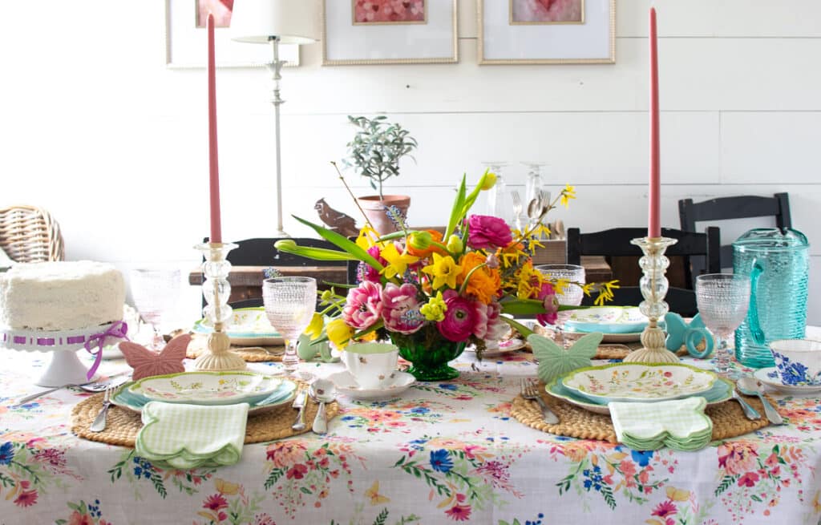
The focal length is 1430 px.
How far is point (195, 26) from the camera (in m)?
3.91
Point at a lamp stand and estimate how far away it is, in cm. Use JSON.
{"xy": [276, 113], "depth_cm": 381.5}
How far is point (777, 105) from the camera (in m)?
3.92
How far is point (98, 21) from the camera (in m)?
3.95
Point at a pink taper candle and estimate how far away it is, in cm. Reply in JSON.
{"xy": [653, 135], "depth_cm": 204.9}
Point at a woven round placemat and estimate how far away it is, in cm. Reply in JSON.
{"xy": [133, 421], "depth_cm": 191.2}
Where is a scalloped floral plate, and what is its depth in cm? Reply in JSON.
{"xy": [640, 382], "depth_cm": 200.3}
